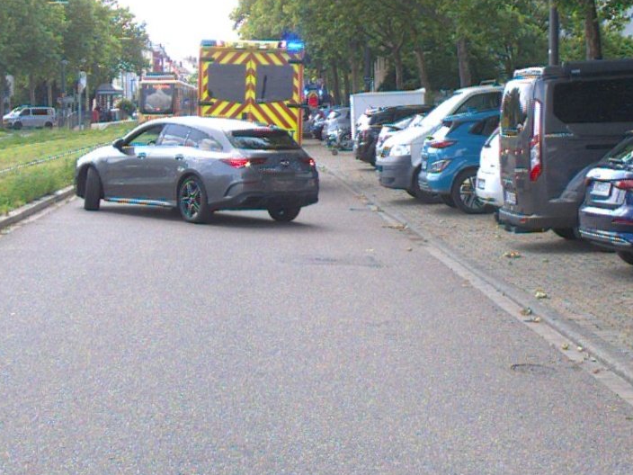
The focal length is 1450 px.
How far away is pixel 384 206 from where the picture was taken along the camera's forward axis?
24858mm

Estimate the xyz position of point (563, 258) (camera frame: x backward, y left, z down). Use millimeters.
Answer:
(-15529, -2629, 211)

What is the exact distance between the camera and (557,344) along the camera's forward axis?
400 inches

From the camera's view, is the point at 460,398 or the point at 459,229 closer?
the point at 460,398

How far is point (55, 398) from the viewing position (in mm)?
7912

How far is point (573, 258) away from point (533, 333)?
5.01 m

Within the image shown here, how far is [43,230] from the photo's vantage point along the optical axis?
60.5 ft

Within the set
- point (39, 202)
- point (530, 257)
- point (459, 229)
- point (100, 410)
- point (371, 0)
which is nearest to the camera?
point (100, 410)

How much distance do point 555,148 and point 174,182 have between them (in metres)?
6.69

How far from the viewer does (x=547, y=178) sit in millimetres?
16216

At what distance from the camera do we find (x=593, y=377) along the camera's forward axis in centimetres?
887

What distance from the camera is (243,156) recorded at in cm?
2003

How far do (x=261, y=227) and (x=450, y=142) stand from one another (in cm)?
407

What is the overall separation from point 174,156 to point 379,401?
1312cm

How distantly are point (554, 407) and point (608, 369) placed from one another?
1.26 meters

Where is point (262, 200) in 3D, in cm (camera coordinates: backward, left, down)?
(-2013, 75, -49)

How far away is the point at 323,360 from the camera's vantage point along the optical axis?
368 inches

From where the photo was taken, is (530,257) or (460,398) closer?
(460,398)

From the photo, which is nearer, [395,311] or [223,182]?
[395,311]

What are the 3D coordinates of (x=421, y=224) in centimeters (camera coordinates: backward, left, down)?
(-2074, -149, -18)

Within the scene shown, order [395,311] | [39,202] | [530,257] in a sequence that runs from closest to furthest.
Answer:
[395,311] < [530,257] < [39,202]

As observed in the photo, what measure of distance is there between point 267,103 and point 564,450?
23.0 meters

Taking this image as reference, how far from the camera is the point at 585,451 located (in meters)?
7.06
